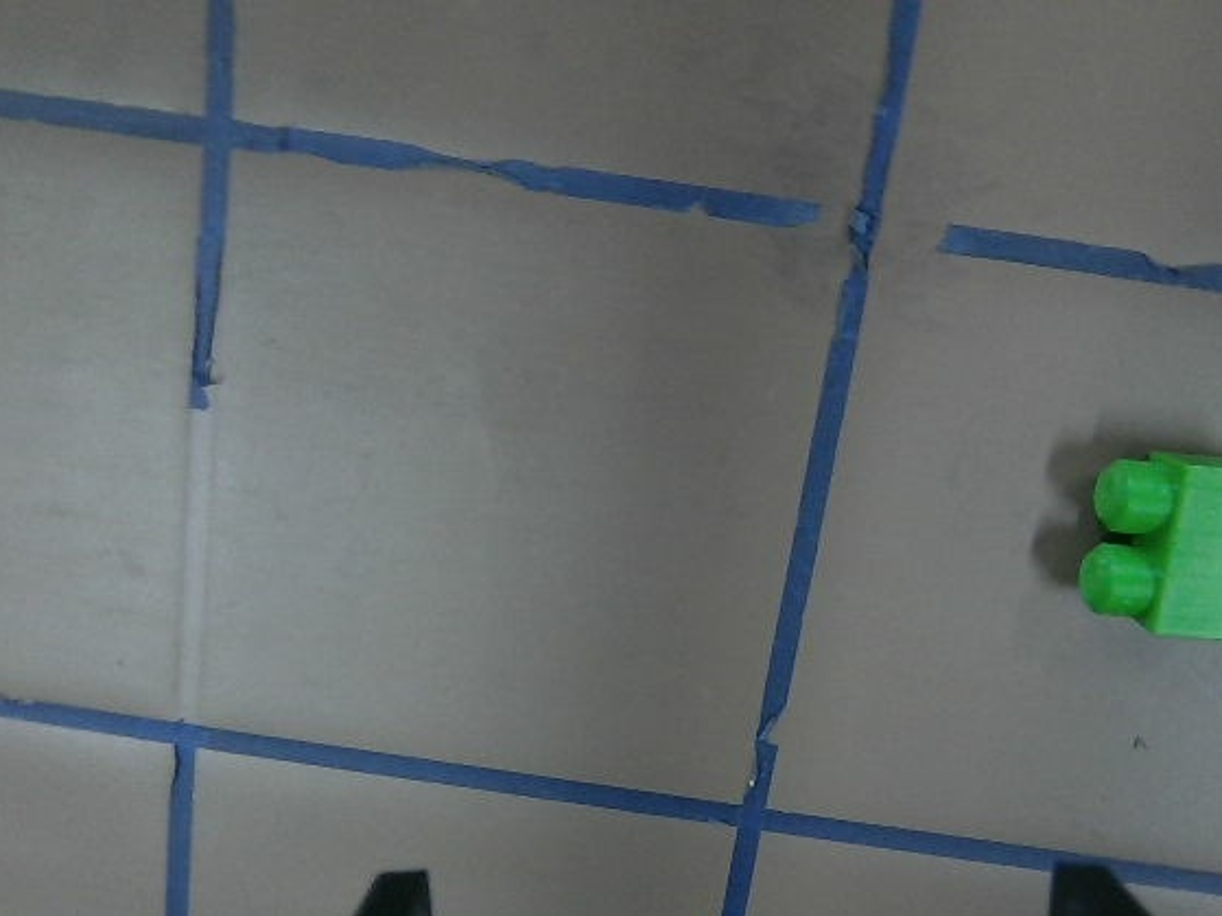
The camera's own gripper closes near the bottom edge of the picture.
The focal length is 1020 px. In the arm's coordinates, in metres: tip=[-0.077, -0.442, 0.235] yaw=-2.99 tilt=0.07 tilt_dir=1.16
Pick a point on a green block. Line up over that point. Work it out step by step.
Green block: pixel (1203, 519)
Going straight down, the gripper lands at: (713, 568)
Offset right in the image ≈ 0.171 m
Offset up in the image ≈ 0.024 m
Image right, in the arm's axes = (cos(yaw), sin(yaw)) = (cos(-2.99), sin(-2.99)) = (-0.989, -0.151)
Image up, in the arm's axes = (-sin(yaw), cos(yaw)) = (0.151, -0.989)
Move = offset right * image right + offset up * image up = 0.171 * (-0.989, -0.151) + 0.024 * (0.151, -0.989) = (-0.165, -0.050) m
Goal = tip + move = (-0.077, -0.442) + (-0.165, -0.050) = (-0.242, -0.492) m
Length of the move = sqrt((-0.165)^2 + (-0.050)^2) = 0.172 m
Lined up already (within 0.02 m)? 0.172 >= 0.02, so no
